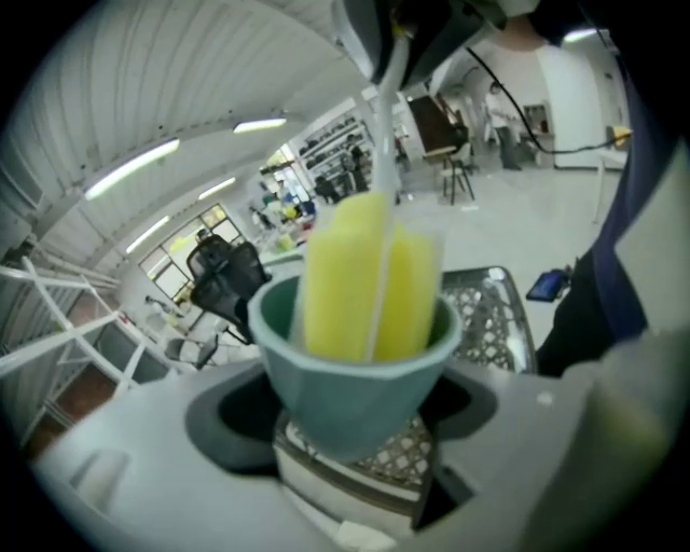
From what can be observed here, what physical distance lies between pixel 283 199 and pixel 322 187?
9.715 ft

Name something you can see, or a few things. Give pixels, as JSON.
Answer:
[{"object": "cup", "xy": [355, 398]}]

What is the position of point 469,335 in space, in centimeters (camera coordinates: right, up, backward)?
(30.0, -14.5, -32.9)

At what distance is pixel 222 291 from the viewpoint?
33.15 inches

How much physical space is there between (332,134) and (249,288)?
3.903 m

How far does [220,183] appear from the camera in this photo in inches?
133.77

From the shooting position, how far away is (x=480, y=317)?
0.340m

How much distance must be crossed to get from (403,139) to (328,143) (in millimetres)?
3100

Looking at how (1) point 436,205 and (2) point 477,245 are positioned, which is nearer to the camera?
(2) point 477,245

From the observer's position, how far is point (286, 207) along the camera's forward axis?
1152 mm

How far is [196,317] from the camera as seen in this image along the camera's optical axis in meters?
3.910

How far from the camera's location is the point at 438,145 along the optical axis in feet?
7.608

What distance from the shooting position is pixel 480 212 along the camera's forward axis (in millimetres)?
1612

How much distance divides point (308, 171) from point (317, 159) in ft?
1.575

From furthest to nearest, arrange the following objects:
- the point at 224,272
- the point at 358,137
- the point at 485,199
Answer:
the point at 358,137 > the point at 485,199 > the point at 224,272

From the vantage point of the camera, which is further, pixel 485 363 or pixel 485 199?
pixel 485 199

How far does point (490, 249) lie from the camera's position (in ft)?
4.007

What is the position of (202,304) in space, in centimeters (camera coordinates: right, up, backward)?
(-82.4, -15.9, -74.0)
